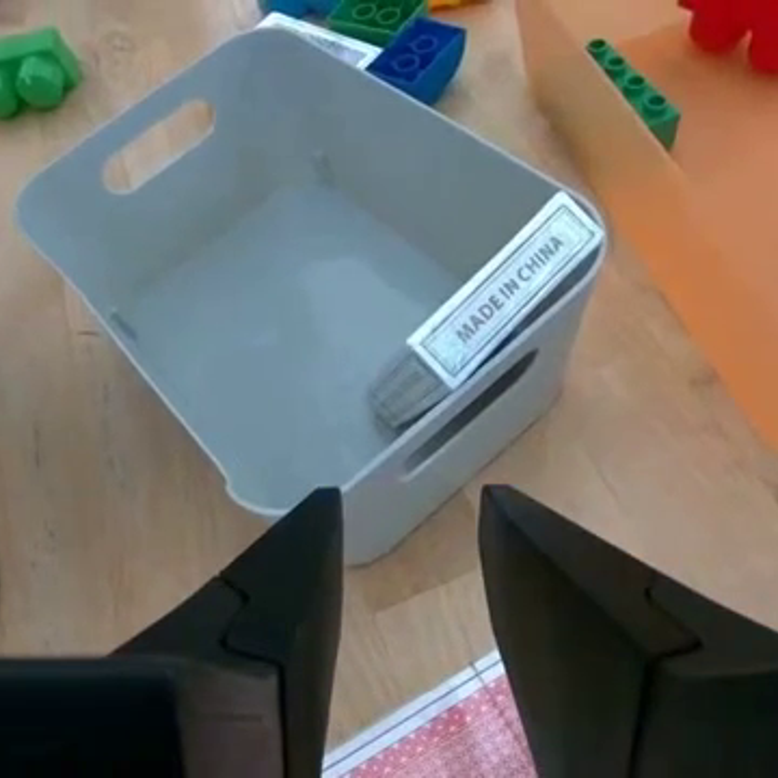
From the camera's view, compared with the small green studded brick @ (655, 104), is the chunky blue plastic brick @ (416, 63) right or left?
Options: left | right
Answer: left
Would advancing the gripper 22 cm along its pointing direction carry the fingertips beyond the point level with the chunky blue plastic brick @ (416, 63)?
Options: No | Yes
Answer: No
